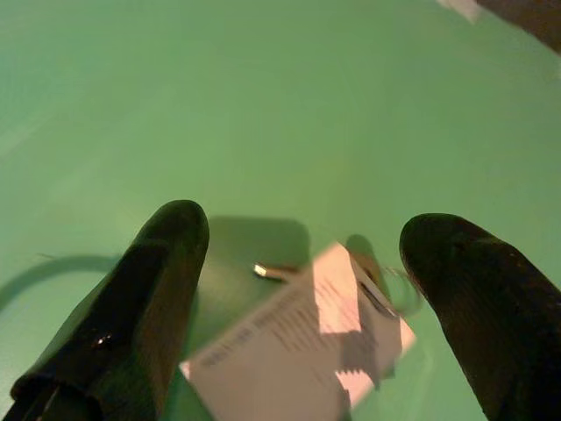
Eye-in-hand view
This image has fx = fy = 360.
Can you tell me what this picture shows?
Two dark gripper fingers are on either side of a whitish printed tag, with some small metallic pieces behind it, on a green surface.
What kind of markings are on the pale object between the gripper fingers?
Blurry lines of dark print
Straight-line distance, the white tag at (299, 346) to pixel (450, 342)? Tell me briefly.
Somewhere around 4.9 cm.
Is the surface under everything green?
Yes, the surface is green.
